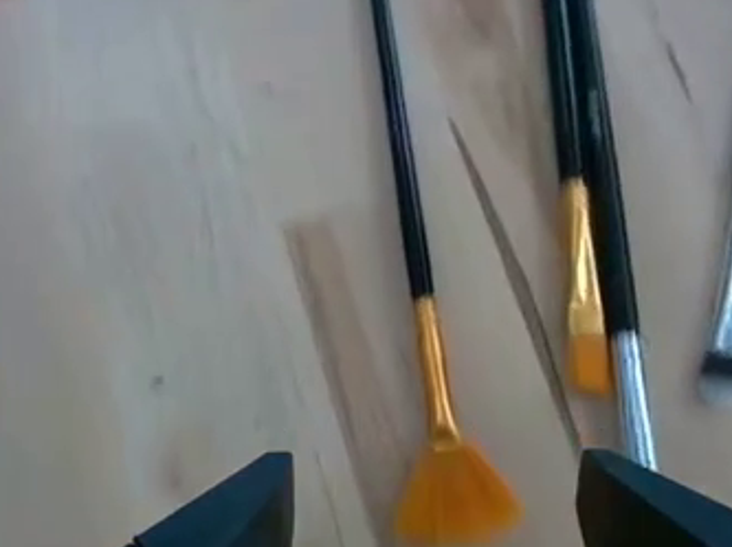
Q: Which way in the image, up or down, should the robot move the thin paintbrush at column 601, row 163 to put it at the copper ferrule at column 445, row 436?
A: down
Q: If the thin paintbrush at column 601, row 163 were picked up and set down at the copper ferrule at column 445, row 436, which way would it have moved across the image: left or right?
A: left
